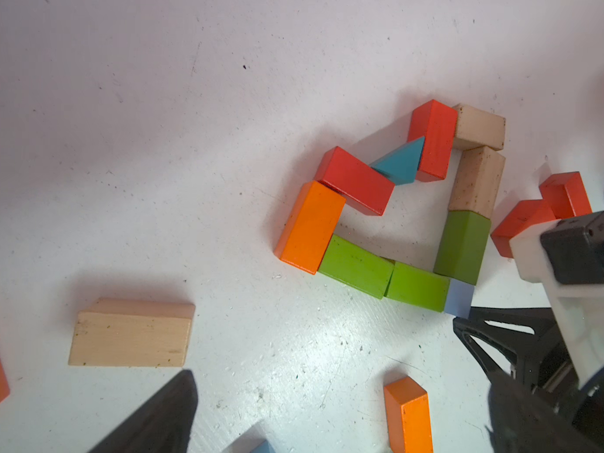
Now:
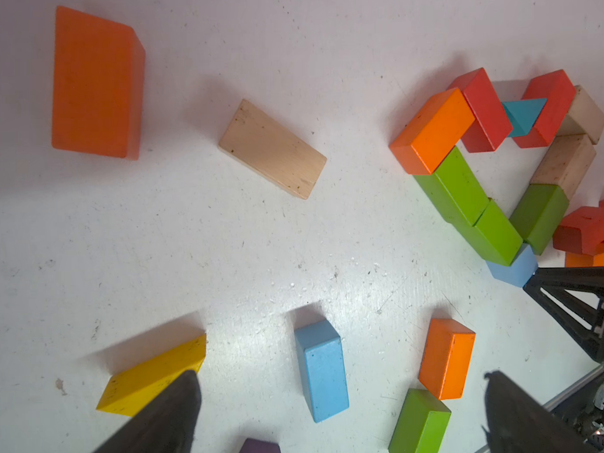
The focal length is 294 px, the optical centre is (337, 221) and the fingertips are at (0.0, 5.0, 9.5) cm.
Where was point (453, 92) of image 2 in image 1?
[311, 186]
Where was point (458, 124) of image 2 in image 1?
[329, 212]
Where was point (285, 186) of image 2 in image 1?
[155, 365]
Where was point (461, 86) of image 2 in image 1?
[319, 175]
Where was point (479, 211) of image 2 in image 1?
[386, 279]
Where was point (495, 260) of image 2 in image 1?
[427, 308]
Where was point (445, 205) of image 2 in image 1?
[349, 286]
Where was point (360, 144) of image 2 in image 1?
[241, 265]
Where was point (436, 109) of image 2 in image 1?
[299, 211]
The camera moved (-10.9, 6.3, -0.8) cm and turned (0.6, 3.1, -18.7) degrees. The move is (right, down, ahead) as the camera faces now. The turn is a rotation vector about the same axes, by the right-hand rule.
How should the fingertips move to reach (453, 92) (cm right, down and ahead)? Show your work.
In image 1: (311, 186)
Lens distortion: small
Without the rotation = (311, 186) rotated by (-0.6, -3.1, 18.7) degrees = (307, 180)
Disparity in x = 307 - 453 = -146 px
Pixels from centre = 307 - 337 = -30 px
Depth = (focal length * move right - pixels from centre * move ahead) / disparity = (294 * (-10.9) - (-30) * (-0.8)) / (-146) = (-3204.6 - 24) / (-146) = -3228.6 / (-146) = 22.1 cm
Right of the camera ~ 8.7 cm
Down from the camera ~ -9.1 cm
From the fingertips = (right, down, depth) - fingertips = (8.7, -9.1, 22.1) - (0.0, 5.0, 9.5) = (8.7, -14.1, 12.6) cm
Between the fingers? no
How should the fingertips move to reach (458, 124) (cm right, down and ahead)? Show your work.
In image 1: (329, 212)
Lens distortion: small
Without the rotation = (329, 212) rotated by (-0.6, -3.1, 18.7) degrees = (316, 210)
Disparity in x = 316 - 458 = -142 px
Pixels from centre = 316 - 337 = -21 px
Depth = (focal length * move right - pixels from centre * move ahead) / disparity = (294 * (-10.9) - (-21) * (-0.8)) / (-142) = (-3204.6 - 16.8) / (-142) = -3221.4 / (-142) = 22.7 cm
Right of the camera ~ 9.3 cm
Down from the camera ~ -7.0 cm
From the fingertips = (right, down, depth) - fingertips = (9.3, -7.0, 22.7) - (0.0, 5.0, 9.5) = (9.3, -12.0, 13.2) cm
Between the fingers? no
